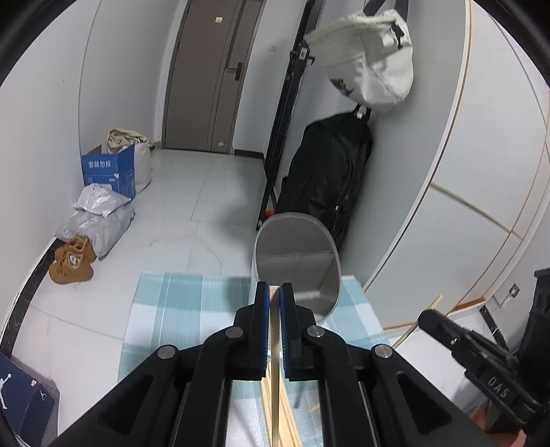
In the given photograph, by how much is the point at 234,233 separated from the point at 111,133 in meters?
1.134

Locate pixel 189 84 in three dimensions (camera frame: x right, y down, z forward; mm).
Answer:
(-931, -1549, 1907)

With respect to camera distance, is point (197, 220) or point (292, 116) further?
point (292, 116)

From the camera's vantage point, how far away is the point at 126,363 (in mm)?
200

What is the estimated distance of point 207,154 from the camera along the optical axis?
2.312 m

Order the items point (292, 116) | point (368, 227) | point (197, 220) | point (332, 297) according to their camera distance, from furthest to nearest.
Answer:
point (292, 116) → point (197, 220) → point (368, 227) → point (332, 297)

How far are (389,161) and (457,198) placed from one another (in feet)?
0.640

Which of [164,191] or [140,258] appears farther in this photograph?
[164,191]

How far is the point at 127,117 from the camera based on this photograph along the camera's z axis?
4.392ft

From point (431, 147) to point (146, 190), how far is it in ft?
5.408

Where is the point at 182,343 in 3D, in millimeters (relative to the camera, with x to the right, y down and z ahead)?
(-134, 172, 260)

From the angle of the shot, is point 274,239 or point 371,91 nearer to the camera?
point 274,239

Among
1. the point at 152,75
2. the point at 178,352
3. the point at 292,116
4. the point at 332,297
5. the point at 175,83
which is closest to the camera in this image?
the point at 178,352

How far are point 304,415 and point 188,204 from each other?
53.62 inches

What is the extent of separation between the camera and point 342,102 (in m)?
0.672

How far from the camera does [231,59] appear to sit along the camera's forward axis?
71.57 inches

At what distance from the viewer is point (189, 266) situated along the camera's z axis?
933 mm

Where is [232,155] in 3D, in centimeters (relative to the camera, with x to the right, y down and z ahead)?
(-49.9, -80.8, 244.0)

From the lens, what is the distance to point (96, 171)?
3.021ft

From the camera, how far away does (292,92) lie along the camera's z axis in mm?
852

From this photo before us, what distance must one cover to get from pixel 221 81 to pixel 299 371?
8.365 ft

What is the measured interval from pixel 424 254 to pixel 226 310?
1.598ft

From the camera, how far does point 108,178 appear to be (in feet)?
3.178
